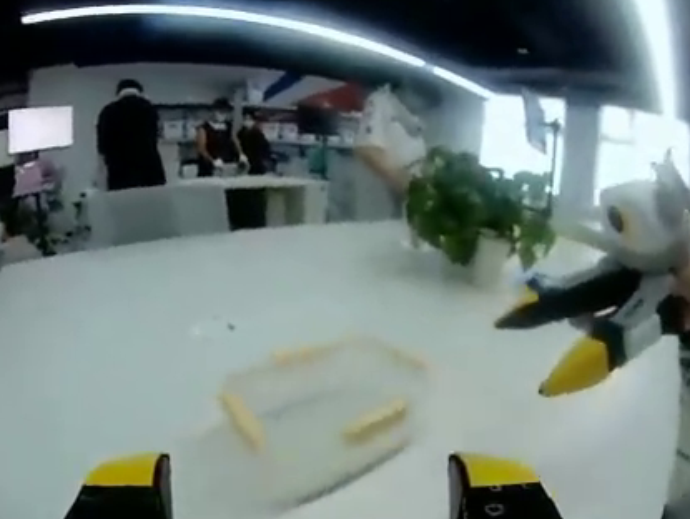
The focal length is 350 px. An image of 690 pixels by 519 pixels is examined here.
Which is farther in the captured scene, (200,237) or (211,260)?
(200,237)

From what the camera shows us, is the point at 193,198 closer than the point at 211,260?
No

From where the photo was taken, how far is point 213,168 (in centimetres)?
400.5

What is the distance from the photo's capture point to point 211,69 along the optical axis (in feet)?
14.29

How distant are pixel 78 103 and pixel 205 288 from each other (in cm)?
473.4

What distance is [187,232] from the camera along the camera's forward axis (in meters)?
1.02

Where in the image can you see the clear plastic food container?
[310,411]

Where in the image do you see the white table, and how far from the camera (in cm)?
(98,375), 33.6 cm

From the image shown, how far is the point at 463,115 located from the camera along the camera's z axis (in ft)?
18.03

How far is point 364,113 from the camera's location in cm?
163.3

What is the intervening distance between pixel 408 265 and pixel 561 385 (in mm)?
707

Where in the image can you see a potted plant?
(474,213)

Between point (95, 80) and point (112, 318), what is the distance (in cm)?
487.8

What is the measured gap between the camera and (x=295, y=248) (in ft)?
3.14

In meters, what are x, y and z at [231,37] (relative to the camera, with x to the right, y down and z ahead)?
(-1.468, -3.144, 4.054)

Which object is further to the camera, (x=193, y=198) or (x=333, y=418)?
(x=193, y=198)

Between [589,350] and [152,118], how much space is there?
2525 millimetres

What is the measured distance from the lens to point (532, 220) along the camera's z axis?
2.448 feet

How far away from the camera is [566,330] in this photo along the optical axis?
584 millimetres

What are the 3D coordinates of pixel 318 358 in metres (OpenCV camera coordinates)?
(-0.026, 0.098, 0.341)
